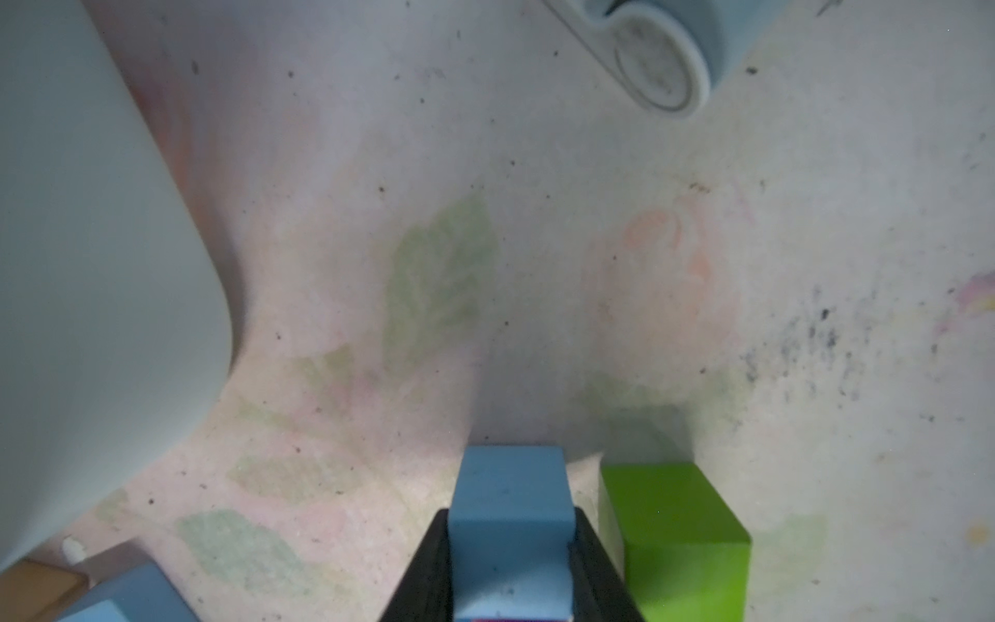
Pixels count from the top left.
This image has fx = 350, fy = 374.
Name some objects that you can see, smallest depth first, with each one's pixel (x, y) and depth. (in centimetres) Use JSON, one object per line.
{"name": "light blue plastic object", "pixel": [511, 519], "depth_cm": 8.1}
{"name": "green block", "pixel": [681, 553], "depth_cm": 8.2}

